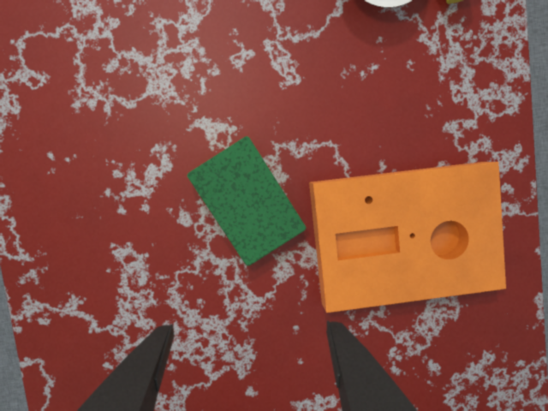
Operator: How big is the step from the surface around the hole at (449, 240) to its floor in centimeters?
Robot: 2.0 cm.
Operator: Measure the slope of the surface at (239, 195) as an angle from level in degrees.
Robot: 0 degrees.
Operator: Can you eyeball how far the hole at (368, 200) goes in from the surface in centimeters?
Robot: 1.4 cm.
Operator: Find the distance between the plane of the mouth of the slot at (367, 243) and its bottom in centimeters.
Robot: 1.2 cm.
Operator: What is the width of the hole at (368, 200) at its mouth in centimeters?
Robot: 0.8 cm.
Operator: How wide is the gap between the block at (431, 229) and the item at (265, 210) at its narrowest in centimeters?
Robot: 1.1 cm.
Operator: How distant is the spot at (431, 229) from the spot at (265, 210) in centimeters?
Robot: 16.5 cm.
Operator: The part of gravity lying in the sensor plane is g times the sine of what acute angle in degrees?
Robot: 7 degrees.
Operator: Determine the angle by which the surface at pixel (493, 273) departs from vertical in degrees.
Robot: 90 degrees.
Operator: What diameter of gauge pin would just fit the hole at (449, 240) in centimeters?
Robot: 3.9 cm.
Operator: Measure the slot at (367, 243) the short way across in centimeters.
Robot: 2.7 cm.
